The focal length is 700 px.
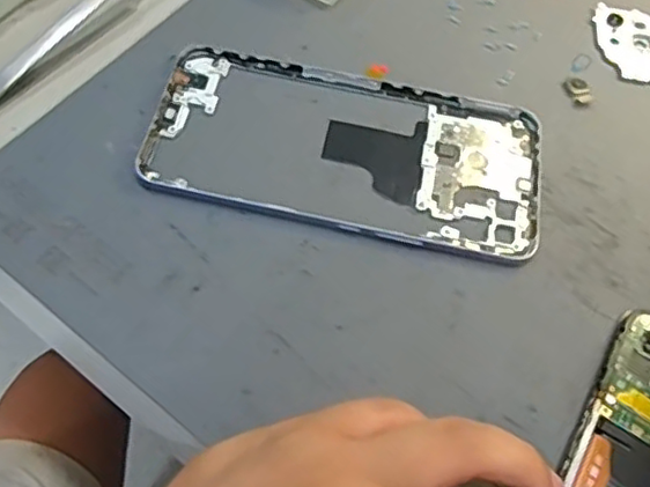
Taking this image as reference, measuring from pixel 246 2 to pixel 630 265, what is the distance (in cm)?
20.6

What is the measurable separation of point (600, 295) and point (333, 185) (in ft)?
0.366

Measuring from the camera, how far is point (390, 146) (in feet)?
0.977

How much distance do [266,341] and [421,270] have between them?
0.065 meters

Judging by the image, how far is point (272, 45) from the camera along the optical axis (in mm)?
314

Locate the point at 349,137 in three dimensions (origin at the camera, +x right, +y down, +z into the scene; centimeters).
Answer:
(1.1, -4.6, 29.8)

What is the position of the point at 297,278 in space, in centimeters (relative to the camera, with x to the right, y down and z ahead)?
(-1.0, 1.2, 26.6)

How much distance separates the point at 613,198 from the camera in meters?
0.296

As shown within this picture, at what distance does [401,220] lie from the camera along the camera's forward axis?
11.06 inches

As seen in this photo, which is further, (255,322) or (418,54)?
(418,54)

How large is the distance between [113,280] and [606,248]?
19.2 cm

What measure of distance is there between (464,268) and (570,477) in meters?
0.079

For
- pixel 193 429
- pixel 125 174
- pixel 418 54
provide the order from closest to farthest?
pixel 193 429 → pixel 125 174 → pixel 418 54

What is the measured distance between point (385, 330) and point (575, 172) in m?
0.112

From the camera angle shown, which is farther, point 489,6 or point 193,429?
point 489,6

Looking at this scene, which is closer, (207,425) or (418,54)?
(207,425)

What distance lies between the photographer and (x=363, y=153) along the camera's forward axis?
0.295 meters

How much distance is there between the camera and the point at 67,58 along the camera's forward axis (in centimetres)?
31.0

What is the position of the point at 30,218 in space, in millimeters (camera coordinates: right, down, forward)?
(-114, -10, 268)

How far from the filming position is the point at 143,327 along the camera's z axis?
25.1cm

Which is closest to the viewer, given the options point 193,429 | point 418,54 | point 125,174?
point 193,429

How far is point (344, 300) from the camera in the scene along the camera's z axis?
263 mm

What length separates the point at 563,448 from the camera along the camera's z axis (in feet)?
0.813
